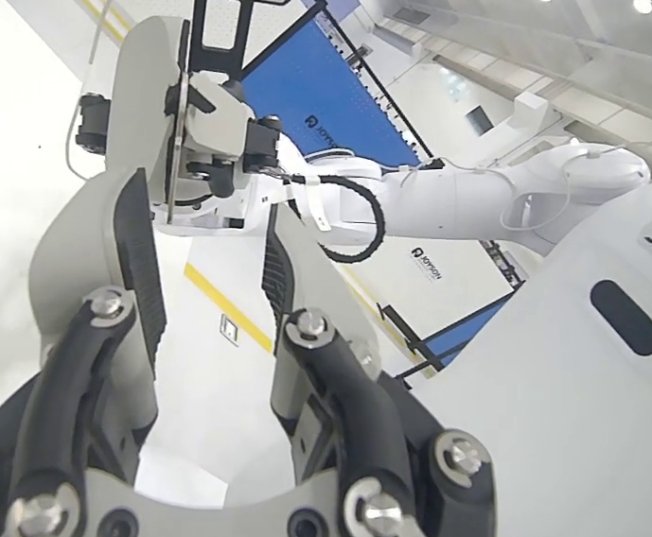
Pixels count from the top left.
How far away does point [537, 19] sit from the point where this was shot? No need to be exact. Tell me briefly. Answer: The distance between the lens and point [537, 19] is 6.6m.
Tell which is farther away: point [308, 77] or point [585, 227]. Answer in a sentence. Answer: From the camera's viewpoint, the farther of point [308, 77] and point [585, 227] is point [308, 77].
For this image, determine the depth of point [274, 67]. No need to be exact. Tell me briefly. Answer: From the viewpoint of this photo, point [274, 67] is 3.1m away.
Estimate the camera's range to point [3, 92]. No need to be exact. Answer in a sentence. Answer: The distance from the camera to point [3, 92] comes out to 0.5m.
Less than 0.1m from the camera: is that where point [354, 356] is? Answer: Yes.
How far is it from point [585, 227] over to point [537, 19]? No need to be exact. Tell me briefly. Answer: The straight-line distance between point [585, 227] and point [537, 19] is 7.5m.
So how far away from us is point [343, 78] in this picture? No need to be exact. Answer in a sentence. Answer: The distance from the camera to point [343, 78] comes out to 3.2m.
